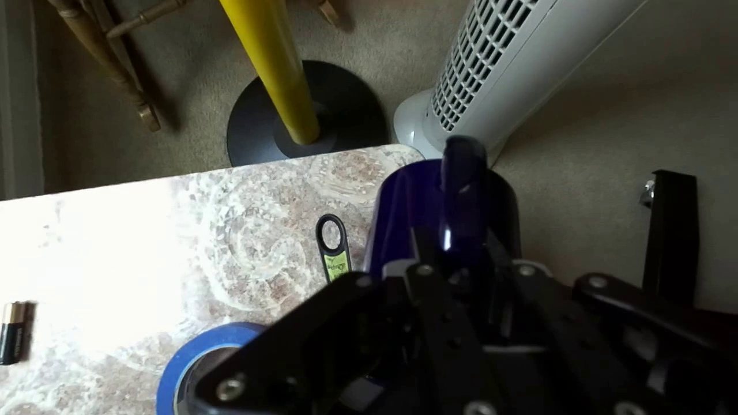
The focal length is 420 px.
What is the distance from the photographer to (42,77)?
955 mm

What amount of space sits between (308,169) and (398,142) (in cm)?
59.8

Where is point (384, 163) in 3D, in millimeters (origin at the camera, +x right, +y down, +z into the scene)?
(11, -40, 372)

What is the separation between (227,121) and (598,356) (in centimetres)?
96.3

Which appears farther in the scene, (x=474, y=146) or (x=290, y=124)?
(x=290, y=124)

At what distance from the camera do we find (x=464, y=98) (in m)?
0.633

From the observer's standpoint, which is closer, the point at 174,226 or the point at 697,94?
the point at 174,226

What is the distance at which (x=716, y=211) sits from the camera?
3.122 ft

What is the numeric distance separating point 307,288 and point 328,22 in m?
0.809

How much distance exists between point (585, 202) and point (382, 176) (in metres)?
0.744

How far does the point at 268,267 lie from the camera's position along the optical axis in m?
0.359

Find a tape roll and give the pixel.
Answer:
(173, 368)

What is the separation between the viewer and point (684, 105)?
0.985 metres

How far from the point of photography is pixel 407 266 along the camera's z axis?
0.465 feet

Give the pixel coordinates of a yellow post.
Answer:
[276, 75]

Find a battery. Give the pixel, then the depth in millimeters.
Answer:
(12, 334), 338 millimeters

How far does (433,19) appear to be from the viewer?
0.999 metres

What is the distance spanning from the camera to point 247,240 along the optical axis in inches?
14.23

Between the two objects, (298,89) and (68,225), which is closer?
(68,225)

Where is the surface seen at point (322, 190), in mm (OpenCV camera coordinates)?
(-43, -16, 368)
